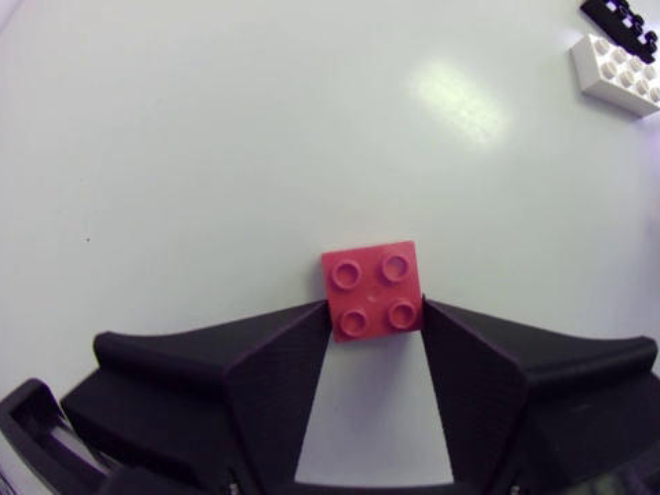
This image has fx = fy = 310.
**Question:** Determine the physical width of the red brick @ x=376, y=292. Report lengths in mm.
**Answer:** 30 millimetres

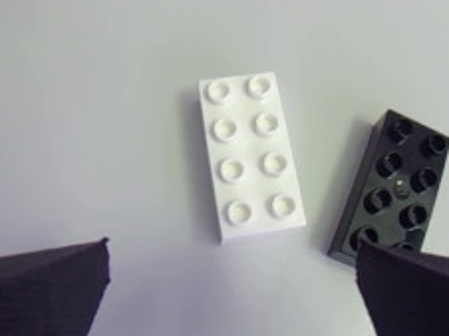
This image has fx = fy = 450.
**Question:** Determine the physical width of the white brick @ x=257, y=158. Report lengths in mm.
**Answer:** 30 millimetres

